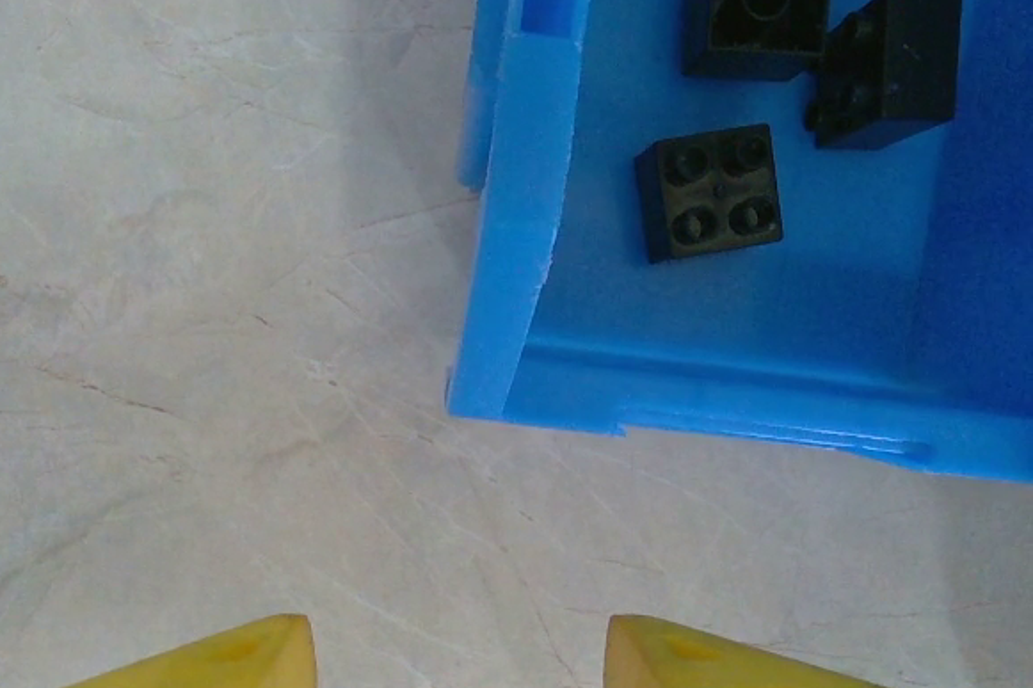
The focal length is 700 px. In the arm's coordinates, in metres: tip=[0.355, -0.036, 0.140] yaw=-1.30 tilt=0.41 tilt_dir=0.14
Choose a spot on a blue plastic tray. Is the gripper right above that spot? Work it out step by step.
Blue plastic tray: at (873, 335)
Spot straight below the gripper: (433, 489)
Gap right in the picture ≈ 0.131 m
Gap up in the picture ≈ 0.046 m
Picture right, in the arm's axes = (cos(yaw), sin(yaw)) = (cos(-1.30), sin(-1.30)) = (0.267, -0.964)
Picture up, in the arm's axes = (-sin(yaw), cos(yaw)) = (0.964, 0.267)
Move = gap right × picture right + gap up × picture up = 0.131 × (0.267, -0.964) + 0.046 × (0.964, 0.267) = (0.079, -0.114) m
New position = tip + move = (0.355, -0.036) + (0.079, -0.114) = (0.434, -0.150) m
Length of the move = √(0.079² + (-0.114)²) = 0.139 m
Lined up (within 0.02 m)? 0.139 ≥ 0.02, so no
